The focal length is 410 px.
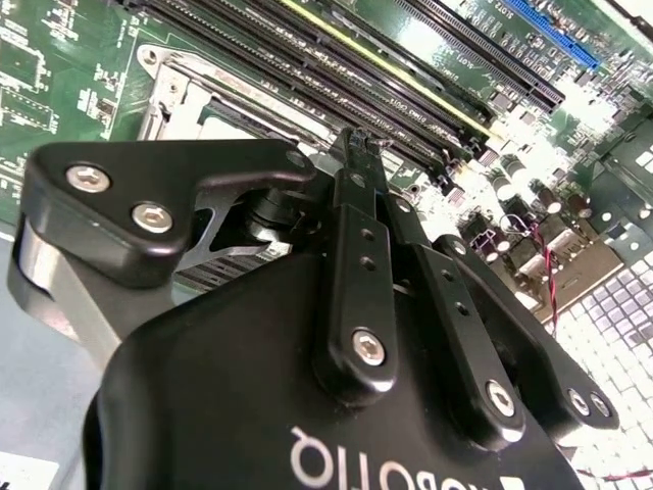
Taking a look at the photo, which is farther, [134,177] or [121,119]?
[121,119]

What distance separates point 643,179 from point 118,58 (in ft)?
0.711

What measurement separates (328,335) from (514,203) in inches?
6.39

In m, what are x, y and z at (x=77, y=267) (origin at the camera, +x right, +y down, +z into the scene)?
(-0.045, 0.004, 0.073)

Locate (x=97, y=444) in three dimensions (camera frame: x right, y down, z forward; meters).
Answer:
(-0.032, 0.028, 0.057)

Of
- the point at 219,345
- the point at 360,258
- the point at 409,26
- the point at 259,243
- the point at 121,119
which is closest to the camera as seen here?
the point at 219,345

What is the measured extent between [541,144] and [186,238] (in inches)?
6.55

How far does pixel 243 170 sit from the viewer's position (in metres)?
0.101

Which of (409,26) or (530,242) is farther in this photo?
(530,242)

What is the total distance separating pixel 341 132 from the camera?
0.161m

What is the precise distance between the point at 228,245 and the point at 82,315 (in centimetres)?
4.5

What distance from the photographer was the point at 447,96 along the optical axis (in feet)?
0.543

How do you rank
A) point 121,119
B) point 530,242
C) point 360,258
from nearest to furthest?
point 360,258, point 121,119, point 530,242

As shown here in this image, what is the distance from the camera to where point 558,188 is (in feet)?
0.634

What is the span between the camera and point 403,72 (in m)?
0.159

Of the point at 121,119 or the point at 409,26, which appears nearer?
the point at 409,26

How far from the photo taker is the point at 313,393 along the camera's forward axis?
0.065m

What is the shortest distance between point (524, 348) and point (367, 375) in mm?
58

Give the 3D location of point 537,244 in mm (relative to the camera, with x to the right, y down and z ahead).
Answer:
(108, 0, 203)

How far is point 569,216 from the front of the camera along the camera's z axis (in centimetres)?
19.8

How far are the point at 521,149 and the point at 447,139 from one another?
0.037m

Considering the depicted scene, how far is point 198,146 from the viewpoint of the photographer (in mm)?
99

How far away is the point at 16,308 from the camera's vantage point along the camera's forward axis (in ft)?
0.606
